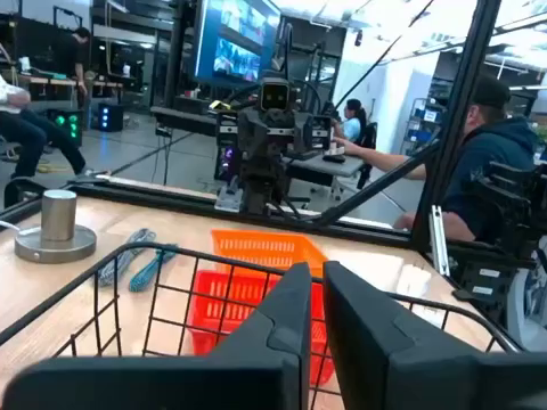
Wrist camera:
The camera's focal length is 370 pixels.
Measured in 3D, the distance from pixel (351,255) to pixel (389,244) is 14cm.
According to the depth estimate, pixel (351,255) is 71cm from the camera.
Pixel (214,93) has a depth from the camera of 147cm.
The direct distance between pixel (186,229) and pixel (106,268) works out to 21cm.
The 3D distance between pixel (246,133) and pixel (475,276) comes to 62cm.
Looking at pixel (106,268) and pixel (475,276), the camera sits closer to pixel (106,268).
